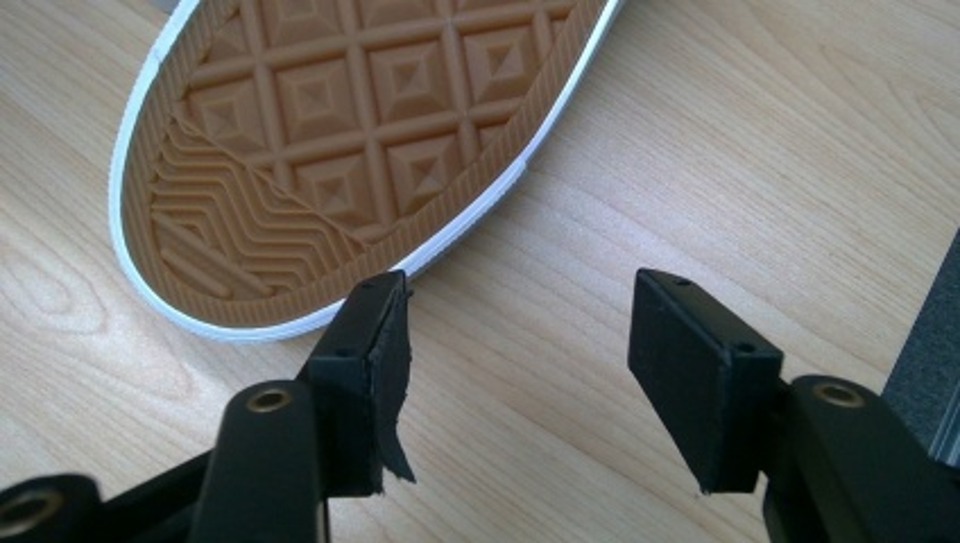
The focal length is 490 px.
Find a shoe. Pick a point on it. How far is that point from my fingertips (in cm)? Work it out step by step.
Where the fingertips would meet: at (518, 300), depth ≈ 11.2 cm
Shoe: at (338, 121), depth ≈ 12.4 cm
Ahead = object depth - fingertip depth = 12.4 - 11.2 = 1.2 cm
Right of the fingertips ≈ -4.4 cm
Down from the fingertips ≈ -4.4 cm
Straight-line distance = sqrt(ahead^2 + right^2 + down^2) = sqrt(1.2^2 + (-4.4)^2 + (-4.4)^2) = 6.3 cm
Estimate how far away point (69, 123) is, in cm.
17.5
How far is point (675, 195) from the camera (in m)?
0.176
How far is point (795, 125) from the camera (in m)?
0.184
